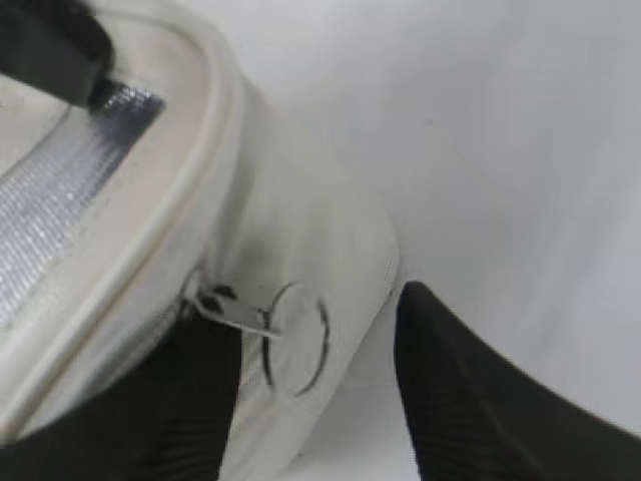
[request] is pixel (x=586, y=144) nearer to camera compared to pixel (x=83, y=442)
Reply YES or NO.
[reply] NO.
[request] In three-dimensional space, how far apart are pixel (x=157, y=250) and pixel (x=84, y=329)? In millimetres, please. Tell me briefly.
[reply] Approximately 16 mm.
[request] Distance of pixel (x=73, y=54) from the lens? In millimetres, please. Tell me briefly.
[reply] The depth is 92 mm.
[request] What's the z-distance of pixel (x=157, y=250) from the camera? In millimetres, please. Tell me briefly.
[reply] Looks like 80 mm.
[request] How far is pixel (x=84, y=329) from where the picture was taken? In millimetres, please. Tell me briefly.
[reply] Depth: 78 mm.
